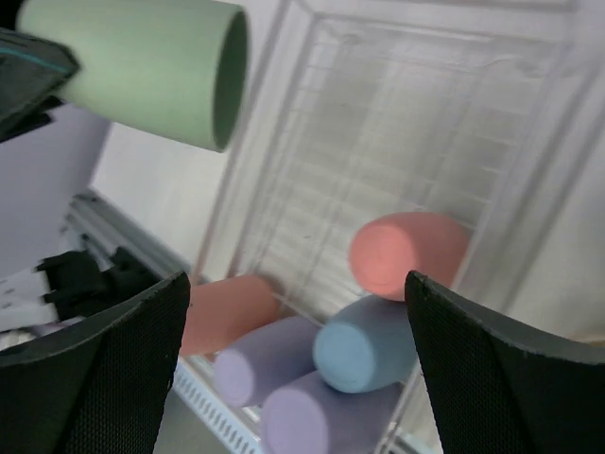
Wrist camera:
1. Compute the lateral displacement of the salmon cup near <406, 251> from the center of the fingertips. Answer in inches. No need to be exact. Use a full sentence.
Seen from the wrist camera, the salmon cup near <406, 251> is offset from the fingertips by 3 inches right.
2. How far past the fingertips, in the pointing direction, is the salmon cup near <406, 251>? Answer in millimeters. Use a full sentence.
The along-axis distance from the fingertips to the salmon cup near <406, 251> works out to 66 millimeters.
